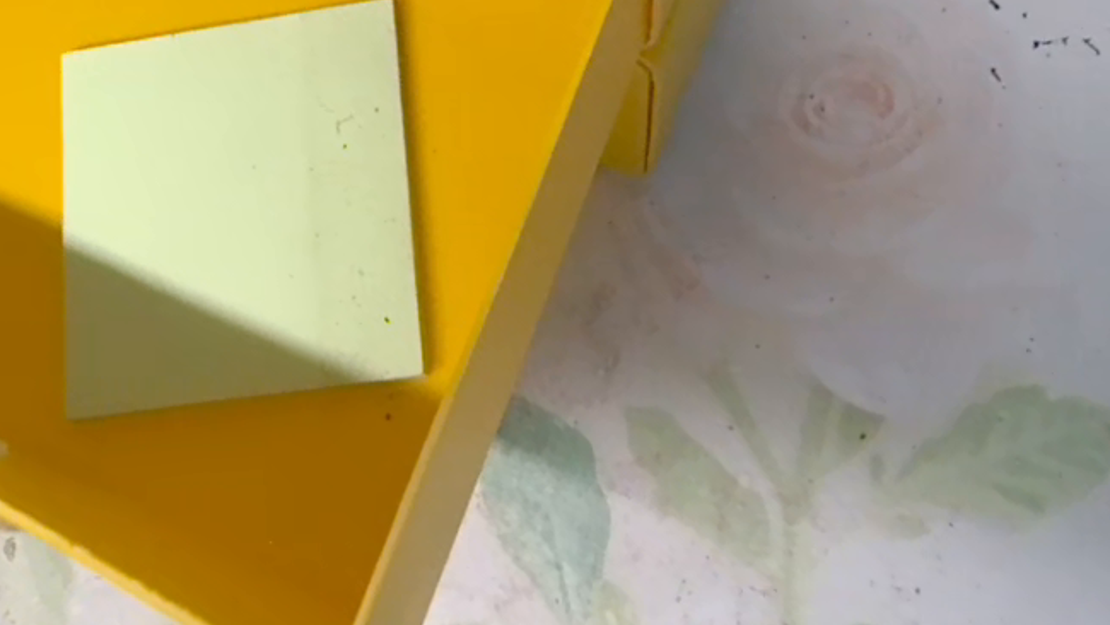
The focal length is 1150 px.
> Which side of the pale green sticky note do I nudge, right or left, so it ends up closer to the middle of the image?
Left
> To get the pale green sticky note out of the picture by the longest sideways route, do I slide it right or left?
Right
